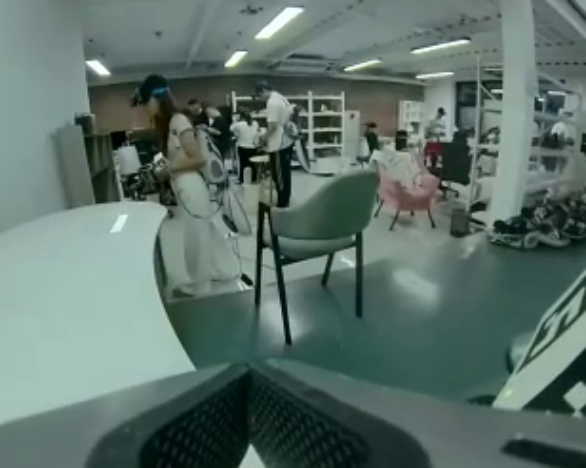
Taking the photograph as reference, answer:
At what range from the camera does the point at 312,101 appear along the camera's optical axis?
4.720 m

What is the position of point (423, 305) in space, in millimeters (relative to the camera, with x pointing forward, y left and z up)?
(1598, -746, -404)

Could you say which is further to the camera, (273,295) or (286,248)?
(273,295)

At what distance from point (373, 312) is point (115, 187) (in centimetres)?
195.3

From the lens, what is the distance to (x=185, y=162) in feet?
5.332

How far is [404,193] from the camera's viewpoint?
3355 mm

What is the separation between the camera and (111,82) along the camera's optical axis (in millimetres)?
4106

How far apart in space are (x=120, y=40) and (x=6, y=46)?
3921 mm

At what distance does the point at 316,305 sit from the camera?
1.593m

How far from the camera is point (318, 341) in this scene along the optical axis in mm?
1328

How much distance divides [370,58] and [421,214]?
2935 millimetres

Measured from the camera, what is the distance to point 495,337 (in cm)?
132.0

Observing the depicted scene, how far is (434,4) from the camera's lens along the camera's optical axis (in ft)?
10.433

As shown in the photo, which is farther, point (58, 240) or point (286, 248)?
point (286, 248)

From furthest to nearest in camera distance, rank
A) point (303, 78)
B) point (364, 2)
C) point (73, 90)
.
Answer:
1. point (303, 78)
2. point (364, 2)
3. point (73, 90)

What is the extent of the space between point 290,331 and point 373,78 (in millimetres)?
5062

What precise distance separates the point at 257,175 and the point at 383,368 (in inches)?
135.33

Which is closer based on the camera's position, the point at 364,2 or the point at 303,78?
the point at 364,2

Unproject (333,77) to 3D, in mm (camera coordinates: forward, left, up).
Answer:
(4764, -791, 2771)

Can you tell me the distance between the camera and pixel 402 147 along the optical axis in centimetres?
509.3

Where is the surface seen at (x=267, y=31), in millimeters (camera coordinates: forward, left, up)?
(3274, 258, 2647)

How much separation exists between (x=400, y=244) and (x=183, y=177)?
220.9 cm

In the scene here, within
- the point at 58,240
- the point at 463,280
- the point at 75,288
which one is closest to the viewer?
the point at 75,288
